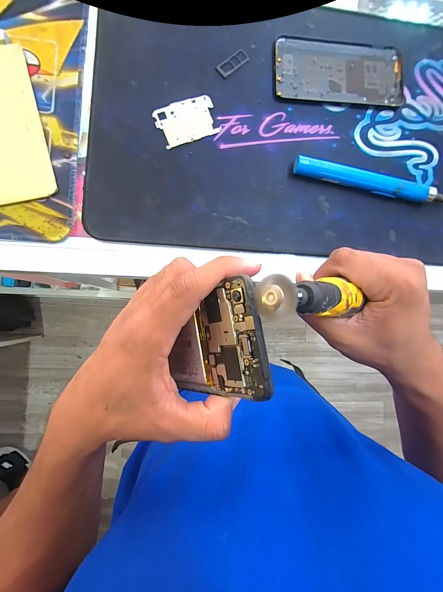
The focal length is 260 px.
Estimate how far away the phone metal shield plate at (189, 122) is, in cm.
28.5
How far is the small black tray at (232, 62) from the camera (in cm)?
29.4
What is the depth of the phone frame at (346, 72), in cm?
30.8
